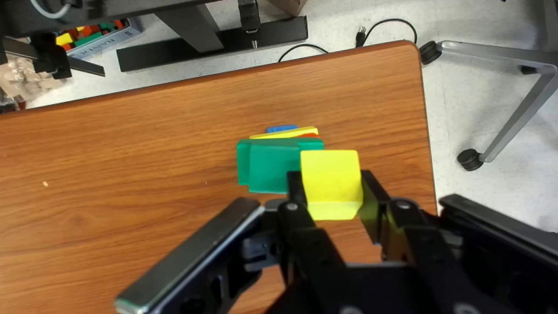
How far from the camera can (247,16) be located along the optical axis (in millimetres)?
362

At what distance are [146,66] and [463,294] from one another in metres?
1.11

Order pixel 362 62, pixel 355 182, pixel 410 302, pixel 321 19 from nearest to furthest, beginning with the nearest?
pixel 410 302, pixel 355 182, pixel 362 62, pixel 321 19

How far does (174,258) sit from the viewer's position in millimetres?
94

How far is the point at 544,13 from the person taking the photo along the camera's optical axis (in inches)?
41.50

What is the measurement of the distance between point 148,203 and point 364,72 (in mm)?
271

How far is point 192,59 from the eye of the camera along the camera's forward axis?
3.378 ft

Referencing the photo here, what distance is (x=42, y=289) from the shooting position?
1.186ft

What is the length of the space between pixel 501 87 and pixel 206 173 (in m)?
1.17

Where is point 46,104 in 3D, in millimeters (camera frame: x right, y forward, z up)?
(-771, 1062, 177)

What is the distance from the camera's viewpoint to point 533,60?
3.048 feet

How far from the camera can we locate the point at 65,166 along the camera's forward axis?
337 millimetres

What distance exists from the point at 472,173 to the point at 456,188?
0.08 meters

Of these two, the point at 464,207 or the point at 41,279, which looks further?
the point at 41,279

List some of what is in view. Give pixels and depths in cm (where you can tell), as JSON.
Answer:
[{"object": "plug-ended cable", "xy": [361, 38]}, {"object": "table", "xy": [109, 196], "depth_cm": 34.6}, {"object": "yellow triangle", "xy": [331, 174], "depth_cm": 16.2}]

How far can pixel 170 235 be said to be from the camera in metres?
0.36

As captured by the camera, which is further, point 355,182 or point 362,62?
point 362,62

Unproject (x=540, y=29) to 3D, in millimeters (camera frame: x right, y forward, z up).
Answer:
(868, 1063, 426)
